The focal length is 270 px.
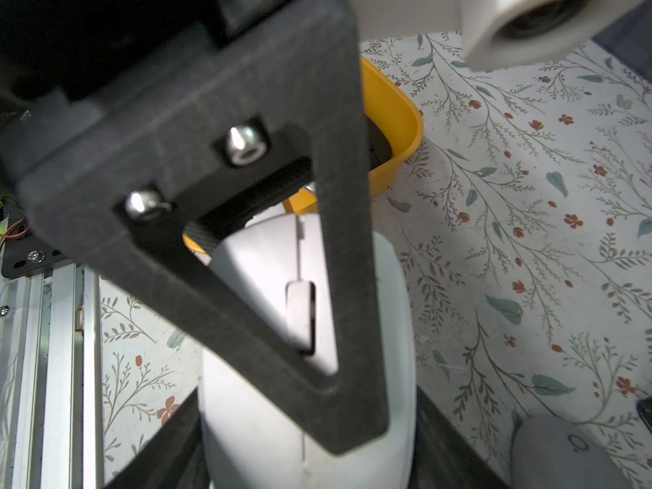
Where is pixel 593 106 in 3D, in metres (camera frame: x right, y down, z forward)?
(0.336, -0.162, 0.361)

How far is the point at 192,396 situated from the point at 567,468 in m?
0.24

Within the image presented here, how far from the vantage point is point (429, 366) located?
233 mm

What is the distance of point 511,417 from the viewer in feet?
0.72

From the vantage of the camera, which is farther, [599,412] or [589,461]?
[599,412]

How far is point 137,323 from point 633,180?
0.53 metres

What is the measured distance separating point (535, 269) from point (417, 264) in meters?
0.11

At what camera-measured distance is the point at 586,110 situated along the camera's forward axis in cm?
35.9

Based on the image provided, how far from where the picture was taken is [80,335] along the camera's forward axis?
23.6 centimetres

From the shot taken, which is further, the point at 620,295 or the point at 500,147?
the point at 500,147

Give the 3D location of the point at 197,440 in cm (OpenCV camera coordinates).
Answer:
(-3.1, 4.4, 6.5)

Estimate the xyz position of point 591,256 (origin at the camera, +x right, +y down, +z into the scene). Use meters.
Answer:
(0.255, 0.011, 0.278)

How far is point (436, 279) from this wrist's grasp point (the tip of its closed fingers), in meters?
0.20

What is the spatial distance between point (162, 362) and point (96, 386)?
2.14 inches

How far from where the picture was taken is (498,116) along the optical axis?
35.2cm

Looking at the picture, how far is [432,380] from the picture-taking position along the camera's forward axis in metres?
0.23

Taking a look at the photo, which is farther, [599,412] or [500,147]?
[500,147]

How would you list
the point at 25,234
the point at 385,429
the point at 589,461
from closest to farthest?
the point at 385,429
the point at 589,461
the point at 25,234

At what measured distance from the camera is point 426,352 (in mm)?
238

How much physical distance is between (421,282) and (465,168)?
143 mm

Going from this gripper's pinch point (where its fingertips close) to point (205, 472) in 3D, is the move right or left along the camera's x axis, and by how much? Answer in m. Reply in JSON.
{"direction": "left", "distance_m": 0.023}

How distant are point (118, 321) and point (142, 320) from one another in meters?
0.02

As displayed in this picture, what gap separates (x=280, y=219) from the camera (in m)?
0.07

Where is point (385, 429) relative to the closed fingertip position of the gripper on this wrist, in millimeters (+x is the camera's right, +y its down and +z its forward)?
(17, -12, -35)

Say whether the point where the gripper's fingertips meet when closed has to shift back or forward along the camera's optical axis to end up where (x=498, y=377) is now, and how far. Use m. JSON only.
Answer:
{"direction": "forward", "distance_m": 0.136}

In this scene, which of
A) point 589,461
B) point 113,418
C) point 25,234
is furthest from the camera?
point 25,234

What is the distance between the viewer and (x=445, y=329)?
24.6 cm
